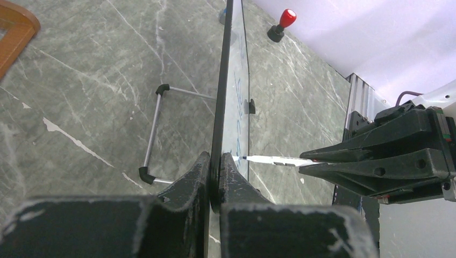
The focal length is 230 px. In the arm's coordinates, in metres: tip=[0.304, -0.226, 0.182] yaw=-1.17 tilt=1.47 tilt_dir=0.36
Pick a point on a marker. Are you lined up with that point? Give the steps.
Marker: at (276, 160)
Where the gripper would land if lowered straight down: (217, 157)
Error right in the image ~ 0.100 m
Error up in the image ~ 0.049 m
Image right, in the arm's axes = (cos(yaw), sin(yaw)) = (cos(-1.17), sin(-1.17)) = (0.390, -0.921)
Image up, in the arm's axes = (-sin(yaw), cos(yaw)) = (0.921, 0.390)
Move = error right * image right + error up * image up = 0.100 * (0.390, -0.921) + 0.049 * (0.921, 0.390) = (0.084, -0.073) m
Target = tip + move = (0.304, -0.226) + (0.084, -0.073) = (0.388, -0.299) m
Length of the move = sqrt(0.084**2 + (-0.073)**2) = 0.111 m
Lined up (within 0.02 m)? 0.111 >= 0.02, so no
